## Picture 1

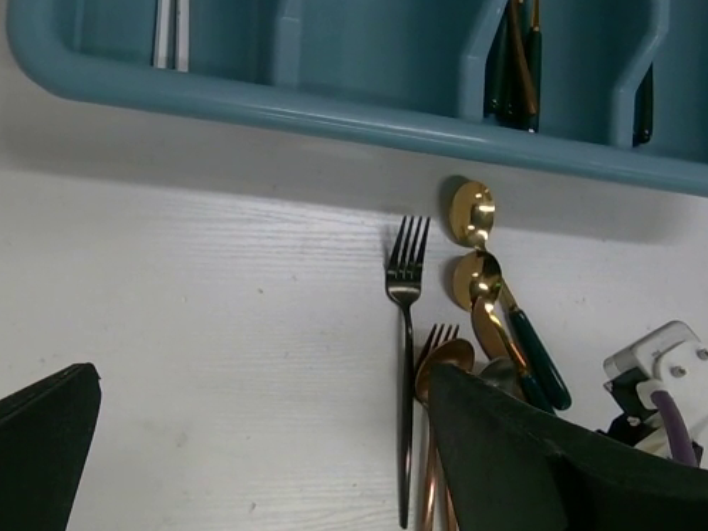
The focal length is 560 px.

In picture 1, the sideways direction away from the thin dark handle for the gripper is left.
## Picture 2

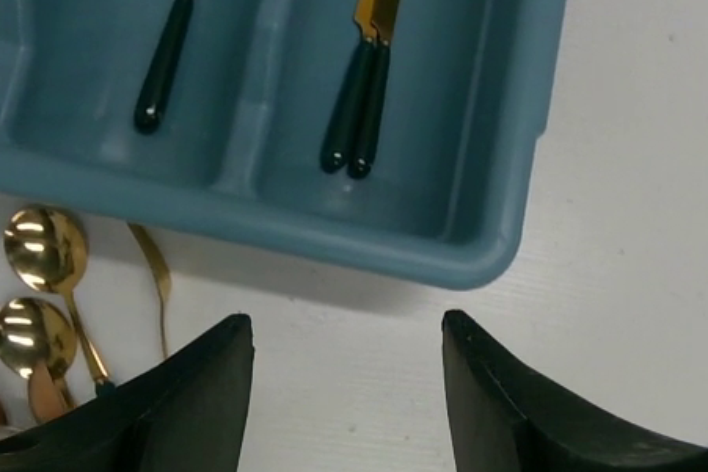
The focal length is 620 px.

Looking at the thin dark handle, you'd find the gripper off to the right in this shot.
